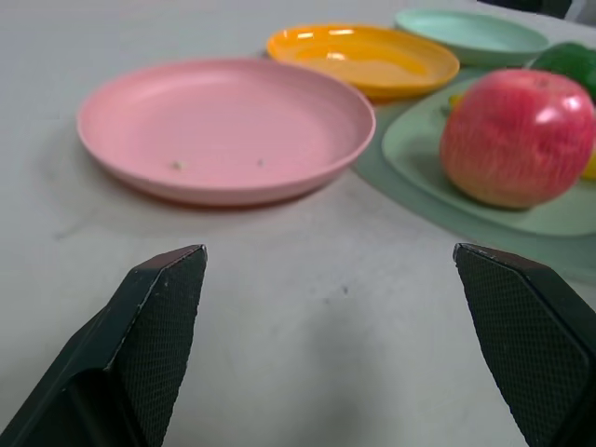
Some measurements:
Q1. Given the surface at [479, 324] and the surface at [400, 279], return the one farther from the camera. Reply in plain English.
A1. Of the two, the surface at [479, 324] and the surface at [400, 279], the farther is the surface at [400, 279].

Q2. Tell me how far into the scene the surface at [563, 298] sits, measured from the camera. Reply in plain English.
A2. Seen from the camera, the surface at [563, 298] lies at a depth of 6.6cm.

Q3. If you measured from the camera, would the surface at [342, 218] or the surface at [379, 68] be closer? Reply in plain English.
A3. Depth-wise, of the surface at [342, 218] and the surface at [379, 68], the nearer is the surface at [342, 218].

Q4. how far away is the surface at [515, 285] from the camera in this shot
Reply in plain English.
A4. The surface at [515, 285] is at a depth of 7.5cm.

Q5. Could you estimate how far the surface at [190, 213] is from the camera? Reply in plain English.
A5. From the viewpoint of this photo, the surface at [190, 213] is 19.0cm away.

